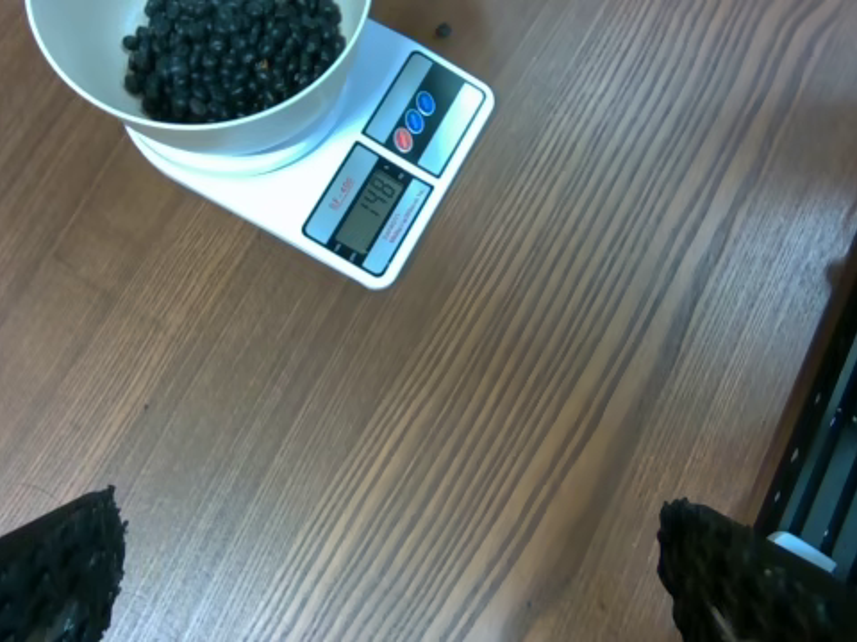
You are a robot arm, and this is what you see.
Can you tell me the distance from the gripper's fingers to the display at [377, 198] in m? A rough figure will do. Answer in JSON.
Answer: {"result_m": 0.28}
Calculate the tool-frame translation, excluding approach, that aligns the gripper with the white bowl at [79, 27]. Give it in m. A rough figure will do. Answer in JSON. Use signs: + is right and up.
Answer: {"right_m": -0.17, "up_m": 0.08}
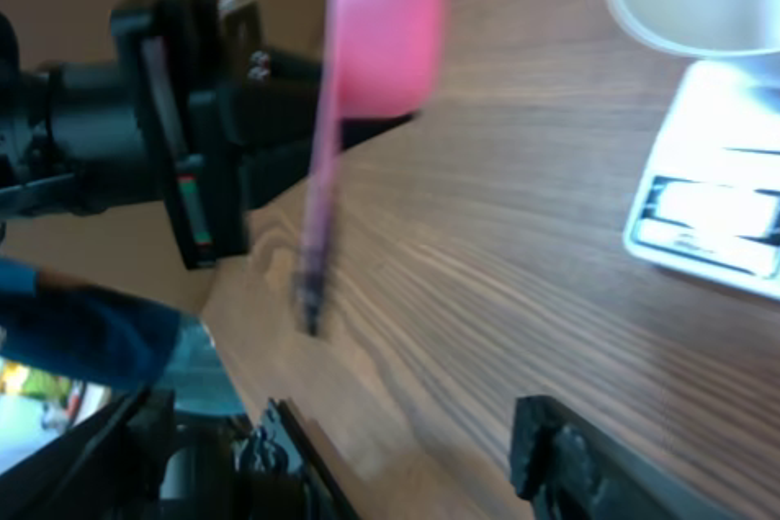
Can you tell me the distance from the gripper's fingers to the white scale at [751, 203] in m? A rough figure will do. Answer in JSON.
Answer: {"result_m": 0.24}
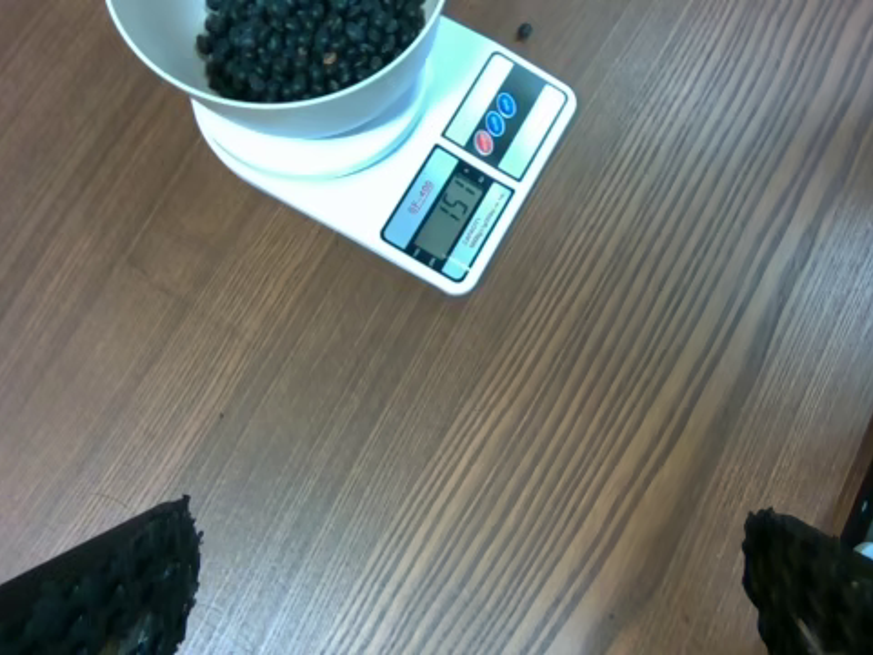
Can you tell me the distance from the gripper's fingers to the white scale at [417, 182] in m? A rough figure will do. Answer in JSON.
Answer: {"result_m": 0.28}
